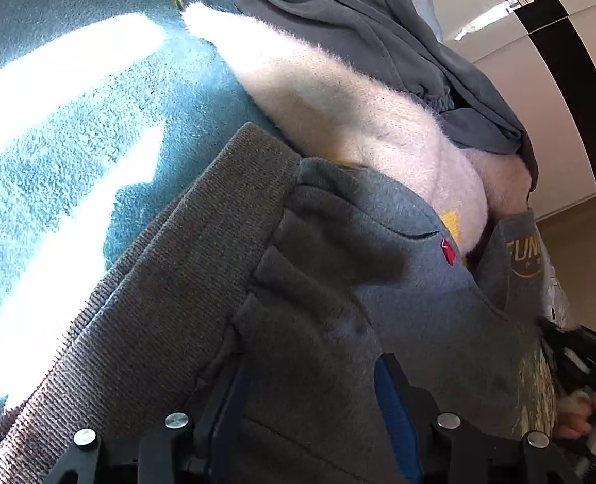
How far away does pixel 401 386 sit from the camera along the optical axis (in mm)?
89

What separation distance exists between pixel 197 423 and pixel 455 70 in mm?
318

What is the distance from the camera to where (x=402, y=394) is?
0.279 feet

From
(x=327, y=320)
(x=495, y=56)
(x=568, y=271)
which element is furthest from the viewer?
(x=568, y=271)

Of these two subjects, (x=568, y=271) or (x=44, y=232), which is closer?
(x=44, y=232)

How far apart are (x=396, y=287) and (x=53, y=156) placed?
19.9 centimetres

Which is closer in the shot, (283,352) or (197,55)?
(283,352)

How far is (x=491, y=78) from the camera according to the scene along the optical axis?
1233mm

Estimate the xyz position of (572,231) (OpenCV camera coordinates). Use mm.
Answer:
(2748, -208, 2312)

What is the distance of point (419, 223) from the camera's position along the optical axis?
0.189m

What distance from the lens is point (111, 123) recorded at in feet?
0.417

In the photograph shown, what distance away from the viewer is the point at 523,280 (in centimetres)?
29.6

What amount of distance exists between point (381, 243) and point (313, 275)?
0.048 metres

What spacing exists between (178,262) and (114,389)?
0.176 ft

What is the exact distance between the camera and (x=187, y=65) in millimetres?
179

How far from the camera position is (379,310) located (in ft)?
0.587

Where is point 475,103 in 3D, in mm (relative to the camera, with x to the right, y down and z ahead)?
(173, -143, 258)
